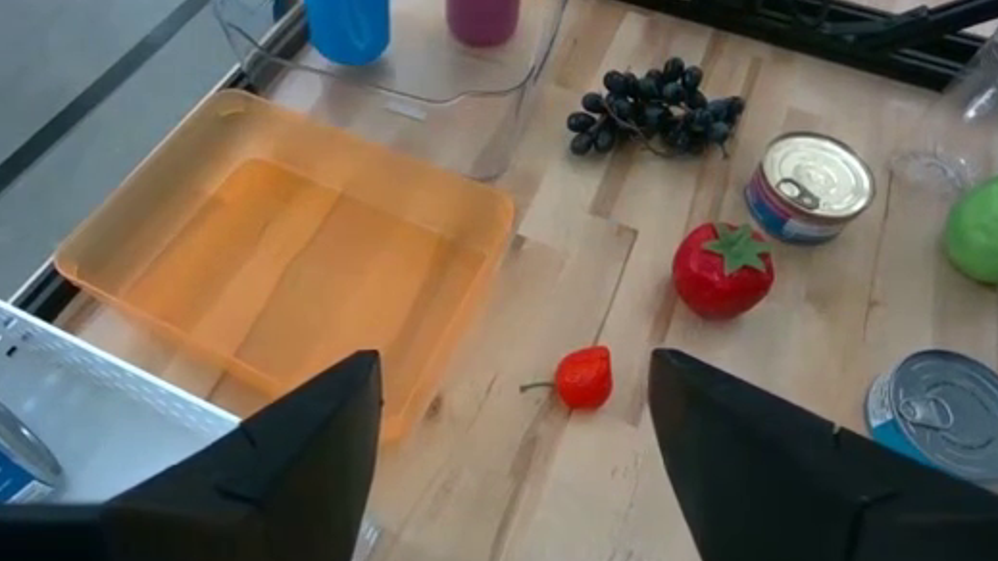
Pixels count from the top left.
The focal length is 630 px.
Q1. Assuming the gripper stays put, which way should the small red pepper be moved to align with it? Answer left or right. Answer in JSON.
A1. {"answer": "left"}

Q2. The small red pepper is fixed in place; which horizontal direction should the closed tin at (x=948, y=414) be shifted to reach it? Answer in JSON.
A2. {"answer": "left"}

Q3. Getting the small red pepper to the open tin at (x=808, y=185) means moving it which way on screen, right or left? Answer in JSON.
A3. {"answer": "right"}

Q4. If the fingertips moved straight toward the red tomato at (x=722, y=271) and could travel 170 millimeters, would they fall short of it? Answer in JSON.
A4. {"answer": true}

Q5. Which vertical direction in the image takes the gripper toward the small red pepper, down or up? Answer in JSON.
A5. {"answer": "down"}

